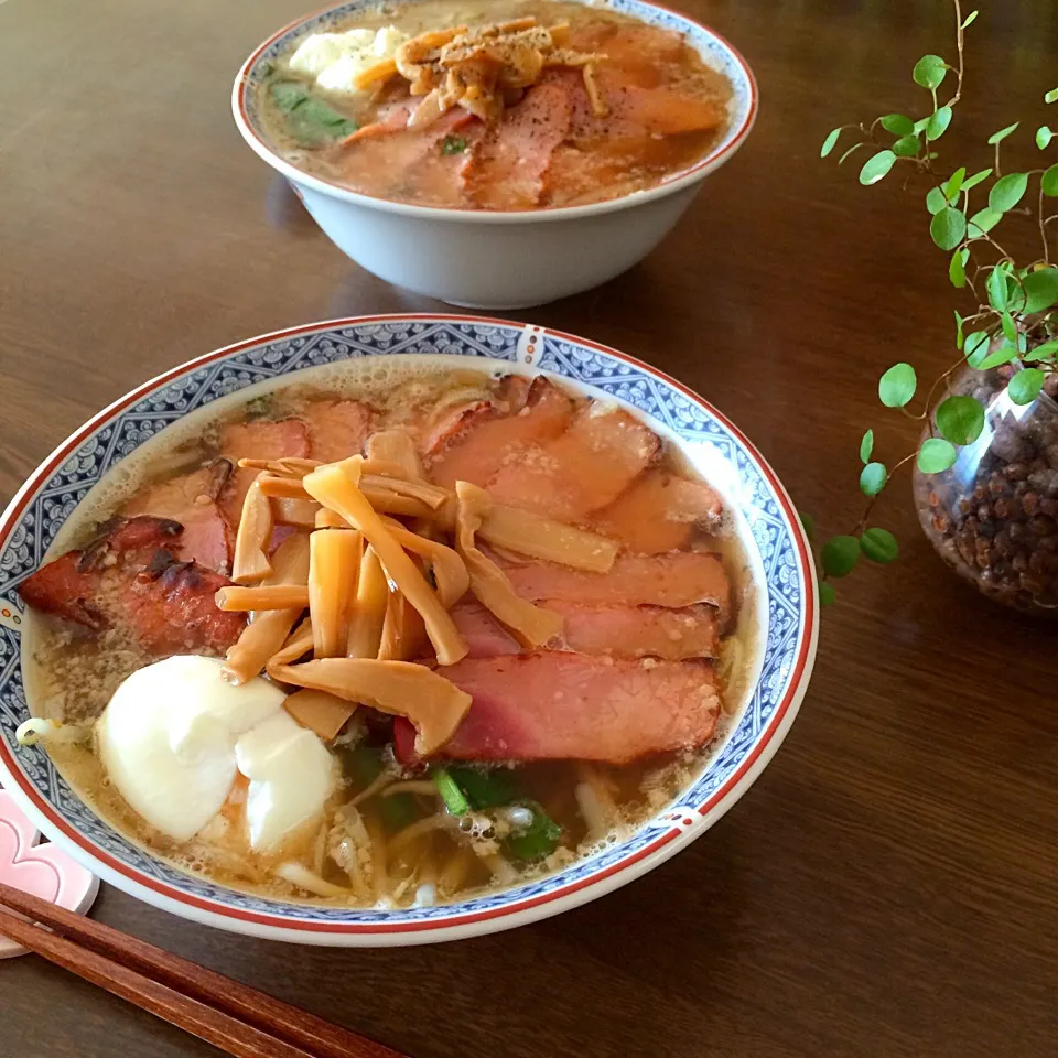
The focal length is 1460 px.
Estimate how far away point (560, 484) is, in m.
0.435
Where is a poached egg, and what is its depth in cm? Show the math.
Location: (208, 751)
Endpoints: (103, 713), (330, 795)
Span in the image = √((330 - 103)² + (795 - 713)²) = 241 px
Physical span ≈ 5.9 cm
Distance from the camera = focal length × physical span / span in the image = 1460 × 5.9 / 241 = 35.7 cm
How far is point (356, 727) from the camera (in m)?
0.377
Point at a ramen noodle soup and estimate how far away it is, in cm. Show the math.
Location: (388, 634)
Endpoints: (30, 672), (752, 595)
Span in the image = √((752 - 30)² + (672 - 595)²) = 726 px
Physical span ≈ 19.1 cm
Distance from the camera = focal length × physical span / span in the image = 1460 × 19.1 / 726 = 38.4 cm
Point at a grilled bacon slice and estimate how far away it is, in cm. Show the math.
Location: (581, 708)
Endpoints: (466, 714), (720, 705)
Span in the image = √((720 - 466)² + (714 - 705)²) = 254 px
Physical span ≈ 6.6 cm
Distance from the camera = focal length × physical span / span in the image = 1460 × 6.6 / 254 = 37.9 cm
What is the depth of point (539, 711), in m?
0.380
